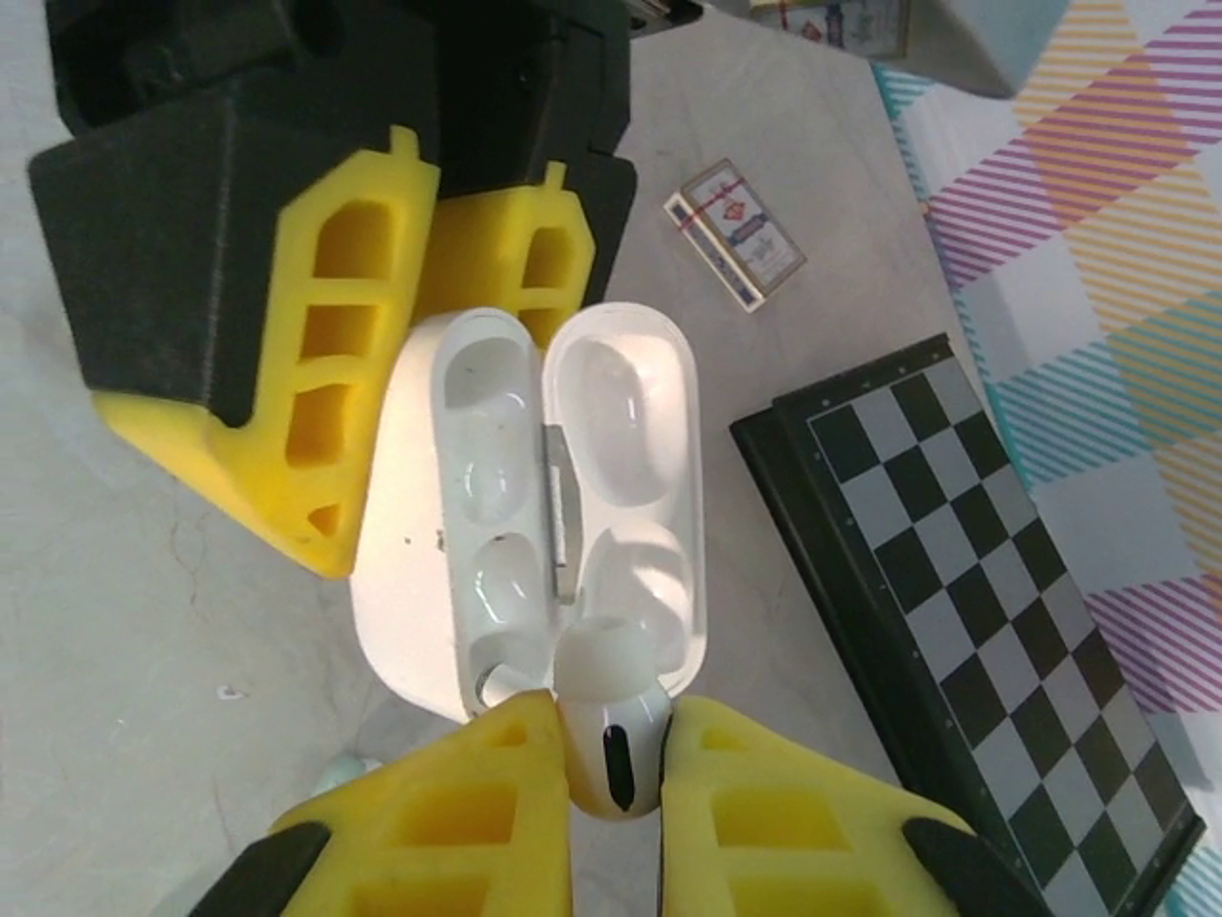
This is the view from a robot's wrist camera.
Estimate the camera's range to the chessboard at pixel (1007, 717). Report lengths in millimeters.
I'd say 421 mm.
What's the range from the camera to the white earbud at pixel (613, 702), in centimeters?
Estimated at 8 cm.
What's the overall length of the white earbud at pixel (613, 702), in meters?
Roughly 0.02 m.
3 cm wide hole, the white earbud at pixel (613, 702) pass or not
Yes
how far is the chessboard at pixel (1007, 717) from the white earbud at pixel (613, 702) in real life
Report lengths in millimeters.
Just about 424 mm.
